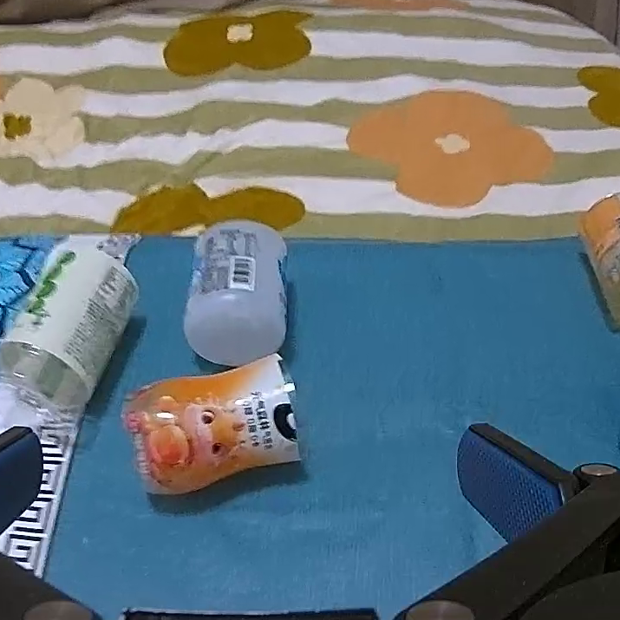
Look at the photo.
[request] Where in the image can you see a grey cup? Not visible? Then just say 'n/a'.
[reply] (238, 303)
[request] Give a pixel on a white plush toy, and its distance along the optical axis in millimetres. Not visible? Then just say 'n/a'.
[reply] n/a
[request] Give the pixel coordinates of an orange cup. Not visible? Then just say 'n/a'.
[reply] (215, 434)
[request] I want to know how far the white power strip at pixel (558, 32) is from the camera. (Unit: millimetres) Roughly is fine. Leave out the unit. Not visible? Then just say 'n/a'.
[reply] n/a
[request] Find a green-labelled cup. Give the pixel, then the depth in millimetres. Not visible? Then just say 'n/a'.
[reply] (69, 325), 361 millimeters
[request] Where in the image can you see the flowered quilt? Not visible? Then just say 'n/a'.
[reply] (350, 89)
